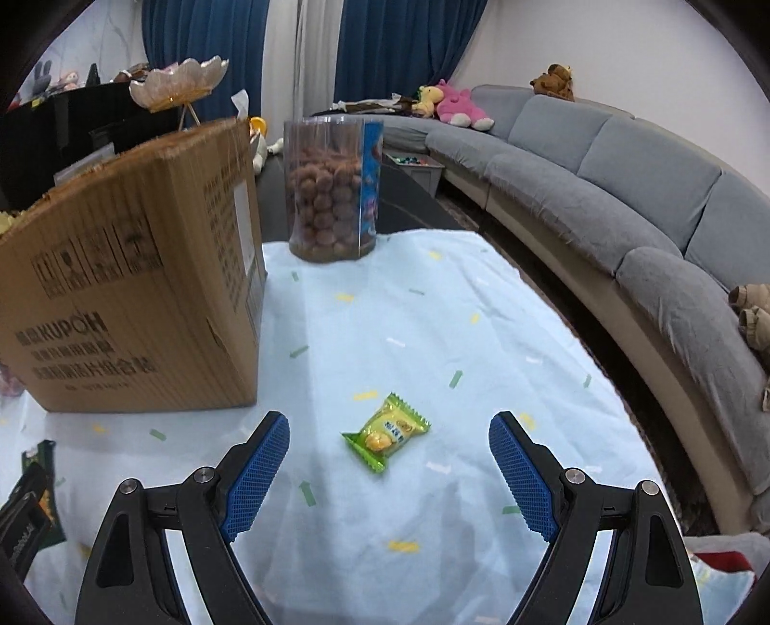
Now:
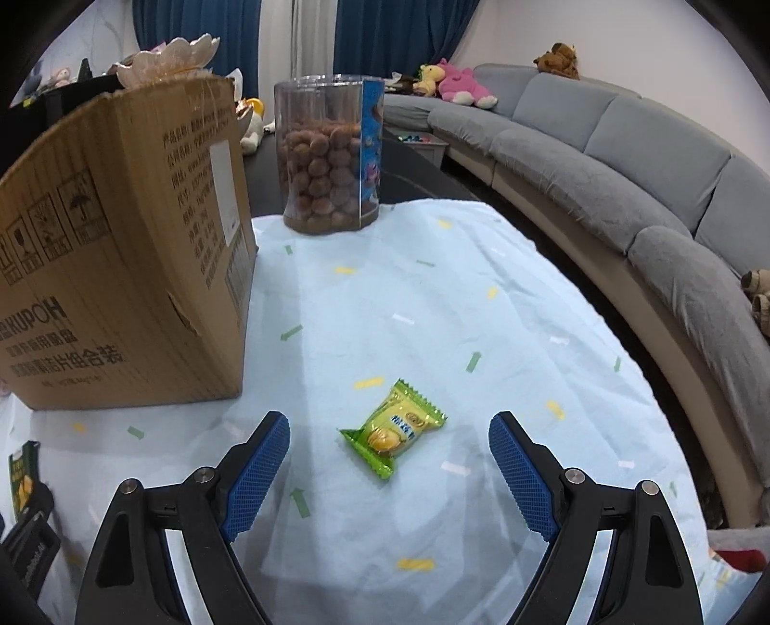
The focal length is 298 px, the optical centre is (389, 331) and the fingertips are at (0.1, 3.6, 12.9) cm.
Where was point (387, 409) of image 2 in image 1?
[381, 417]
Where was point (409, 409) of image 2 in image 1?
[399, 417]
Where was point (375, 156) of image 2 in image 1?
[374, 192]
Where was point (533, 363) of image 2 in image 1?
[509, 380]
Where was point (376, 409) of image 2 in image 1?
[372, 417]
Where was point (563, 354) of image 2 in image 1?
[537, 372]
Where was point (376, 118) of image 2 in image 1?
[376, 157]
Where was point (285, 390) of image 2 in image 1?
[294, 400]
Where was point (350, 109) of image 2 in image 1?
[352, 144]
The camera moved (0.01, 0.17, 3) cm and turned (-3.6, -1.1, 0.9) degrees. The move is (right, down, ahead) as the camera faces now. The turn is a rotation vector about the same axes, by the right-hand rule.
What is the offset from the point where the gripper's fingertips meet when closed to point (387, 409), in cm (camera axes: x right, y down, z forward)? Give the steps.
Match in image 1: (381, 417)
Lens distortion: too large to triangulate
Depth by eye: about 13.4 cm
Right of the camera = (x - centre x) * depth / focal length = (387 - 389) * 13.4 / 298 = -0.1 cm
Down from the camera = (y - centre y) * depth / focal length = (409 - 331) * 13.4 / 298 = 3.5 cm
From the fingertips = (right, down, depth) - fingertips = (-0.1, 3.5, 13.4) - (0.1, 3.6, 12.9) = (-0.2, -0.1, 0.5) cm
Between the fingers? yes
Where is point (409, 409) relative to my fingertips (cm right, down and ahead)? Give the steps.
Match in image 1: (399, 417)
Lens distortion: too large to triangulate
Depth by eye: about 13.5 cm
Right of the camera: about 0.9 cm
Down from the camera: about 3.7 cm
From the fingertips = (right, down, depth) - fingertips = (0.9, 3.7, 13.5) - (0.1, 3.6, 12.9) = (0.8, 0.1, 0.6) cm
Between the fingers? maybe
